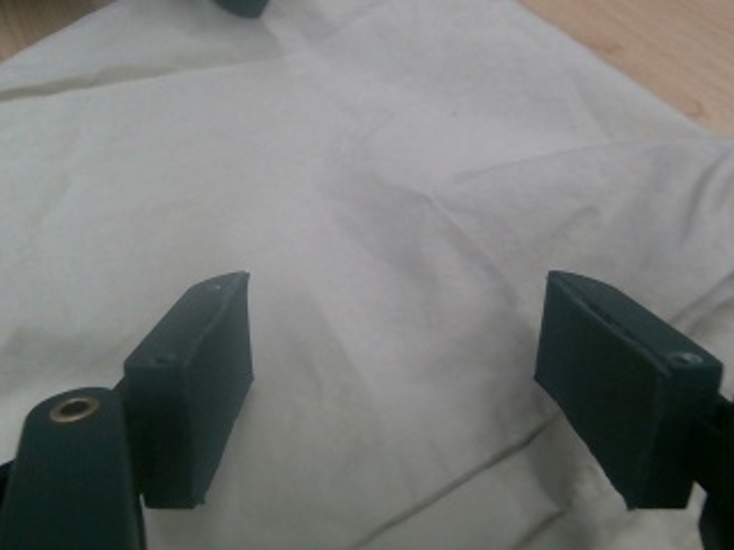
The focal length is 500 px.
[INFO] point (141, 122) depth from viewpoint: 16.3 centimetres
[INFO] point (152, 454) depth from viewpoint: 6.4 centimetres
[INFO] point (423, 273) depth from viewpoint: 10.7 centimetres
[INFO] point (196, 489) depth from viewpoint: 6.6 centimetres
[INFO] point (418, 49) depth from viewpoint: 18.0 centimetres
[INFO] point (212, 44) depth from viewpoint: 18.3 centimetres
